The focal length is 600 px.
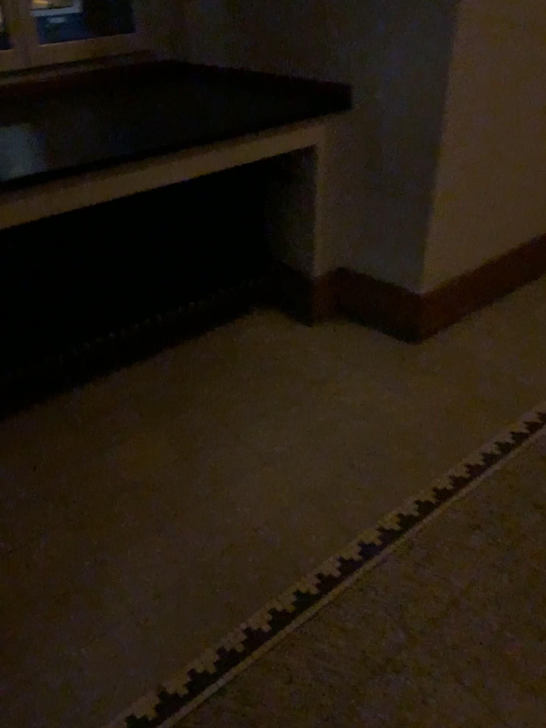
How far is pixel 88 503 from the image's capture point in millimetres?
1847

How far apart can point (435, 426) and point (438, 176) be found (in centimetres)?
90

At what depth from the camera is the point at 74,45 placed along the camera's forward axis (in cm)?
248

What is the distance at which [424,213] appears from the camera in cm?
226

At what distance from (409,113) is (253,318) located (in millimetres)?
1073

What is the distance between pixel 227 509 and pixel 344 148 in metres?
1.46

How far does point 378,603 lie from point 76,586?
0.80 m

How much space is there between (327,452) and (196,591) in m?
0.64

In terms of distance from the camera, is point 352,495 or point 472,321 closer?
point 352,495

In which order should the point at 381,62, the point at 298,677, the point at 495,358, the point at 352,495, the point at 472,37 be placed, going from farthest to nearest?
the point at 495,358 > the point at 381,62 > the point at 472,37 > the point at 352,495 > the point at 298,677

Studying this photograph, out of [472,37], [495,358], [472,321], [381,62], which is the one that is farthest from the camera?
[472,321]

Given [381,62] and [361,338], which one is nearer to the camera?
[381,62]

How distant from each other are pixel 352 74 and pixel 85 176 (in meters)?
1.09

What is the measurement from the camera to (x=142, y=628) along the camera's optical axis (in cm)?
151

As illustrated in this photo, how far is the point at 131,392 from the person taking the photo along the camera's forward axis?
2293mm

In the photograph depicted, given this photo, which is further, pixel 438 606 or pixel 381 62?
pixel 381 62

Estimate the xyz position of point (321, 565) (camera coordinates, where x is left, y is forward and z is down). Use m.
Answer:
(-0.14, 1.65, 0.57)

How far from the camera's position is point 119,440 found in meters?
2.07

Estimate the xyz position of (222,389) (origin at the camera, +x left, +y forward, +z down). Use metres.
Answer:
(0.19, 2.30, 0.13)

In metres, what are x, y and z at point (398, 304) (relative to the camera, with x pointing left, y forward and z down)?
(-0.53, 2.51, -0.22)

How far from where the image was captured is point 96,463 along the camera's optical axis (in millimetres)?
1985

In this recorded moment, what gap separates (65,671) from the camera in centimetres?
142

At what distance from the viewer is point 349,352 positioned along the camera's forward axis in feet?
8.15
